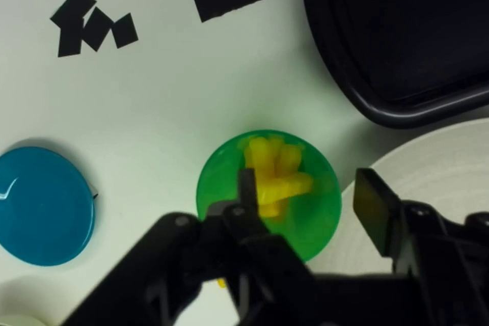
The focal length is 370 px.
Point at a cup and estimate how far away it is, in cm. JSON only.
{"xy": [301, 212], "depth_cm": 20.9}
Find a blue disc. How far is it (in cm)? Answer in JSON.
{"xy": [38, 206], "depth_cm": 30.3}
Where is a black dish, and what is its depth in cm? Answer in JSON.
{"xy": [431, 35], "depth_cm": 24.8}
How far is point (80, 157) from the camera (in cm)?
29.7
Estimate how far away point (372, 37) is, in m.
0.253
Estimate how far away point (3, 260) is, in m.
0.321
